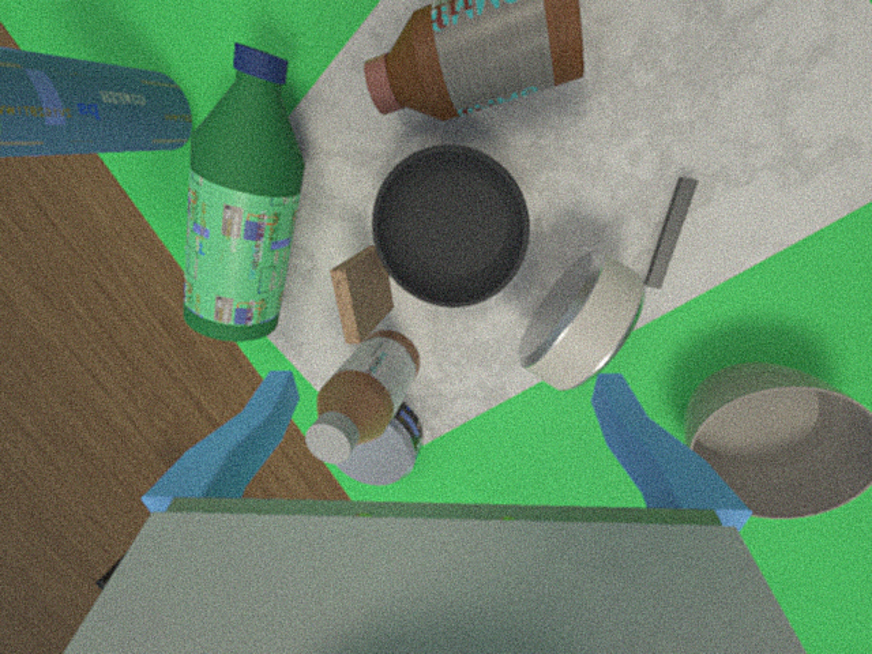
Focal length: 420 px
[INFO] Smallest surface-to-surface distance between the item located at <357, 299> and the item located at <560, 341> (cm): 10.1
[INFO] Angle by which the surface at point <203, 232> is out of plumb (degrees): 83
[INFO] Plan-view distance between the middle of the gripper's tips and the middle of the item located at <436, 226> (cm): 4.0
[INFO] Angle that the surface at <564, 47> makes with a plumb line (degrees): 58
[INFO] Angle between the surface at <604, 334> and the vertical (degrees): 71
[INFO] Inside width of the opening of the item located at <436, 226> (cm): 9.7
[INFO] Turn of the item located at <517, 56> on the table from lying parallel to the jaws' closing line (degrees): 14
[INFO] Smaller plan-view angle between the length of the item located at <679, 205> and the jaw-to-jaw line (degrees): 83
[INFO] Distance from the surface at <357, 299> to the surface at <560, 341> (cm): 13.0
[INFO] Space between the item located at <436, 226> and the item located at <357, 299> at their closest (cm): 0.6
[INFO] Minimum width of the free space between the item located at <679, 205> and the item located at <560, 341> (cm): 1.6
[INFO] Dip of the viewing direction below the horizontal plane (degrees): 62
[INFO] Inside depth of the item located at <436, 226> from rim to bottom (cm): 2.3
